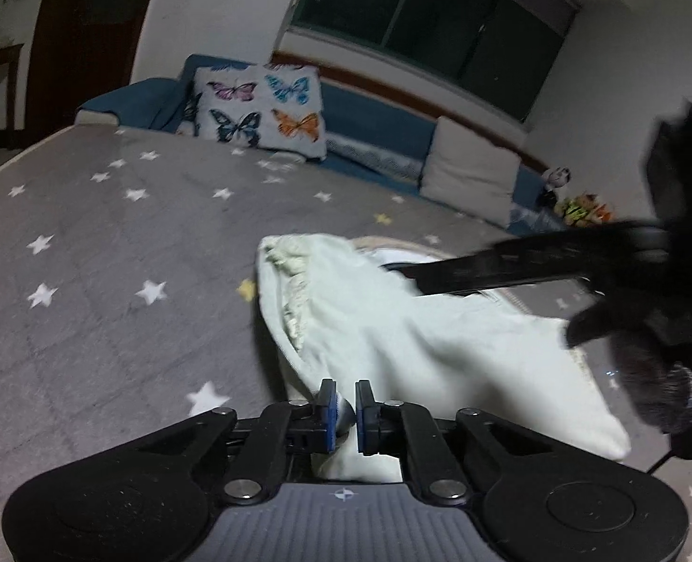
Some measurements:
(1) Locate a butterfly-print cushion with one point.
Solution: column 261, row 108
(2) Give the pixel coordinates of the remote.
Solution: can't see any remote
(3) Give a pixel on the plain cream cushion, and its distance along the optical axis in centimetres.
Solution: column 471, row 171, 178 cm
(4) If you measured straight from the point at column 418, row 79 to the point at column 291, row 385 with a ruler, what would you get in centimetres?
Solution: 254 cm
